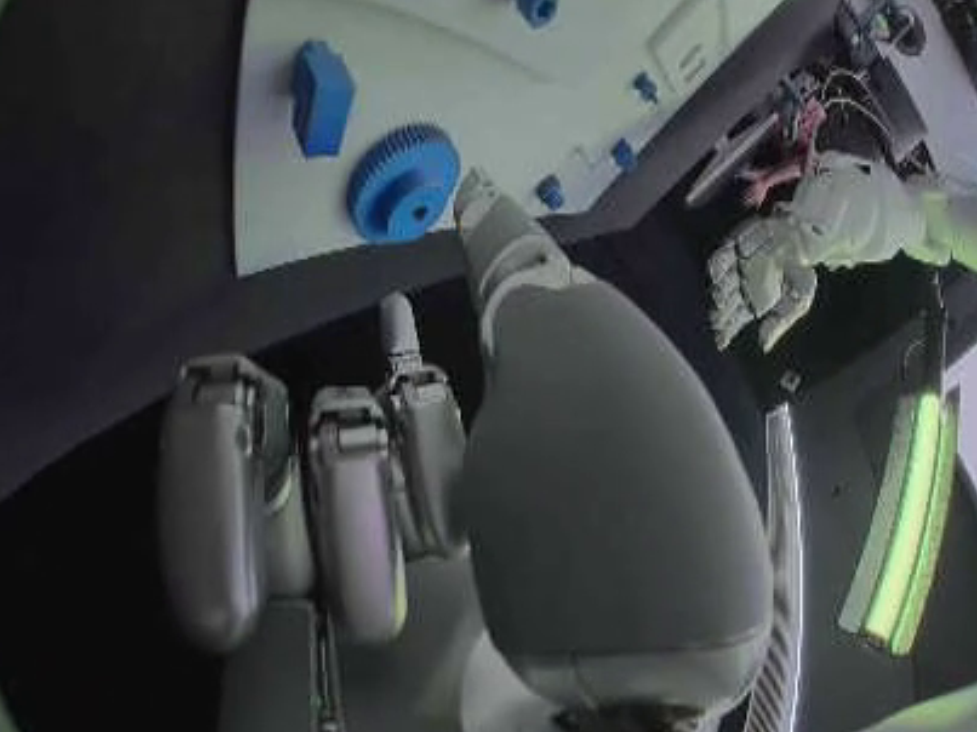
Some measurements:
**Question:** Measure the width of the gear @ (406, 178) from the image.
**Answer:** Approx. 59 mm.

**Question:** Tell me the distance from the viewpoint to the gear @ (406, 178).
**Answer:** Approx. 139 mm.

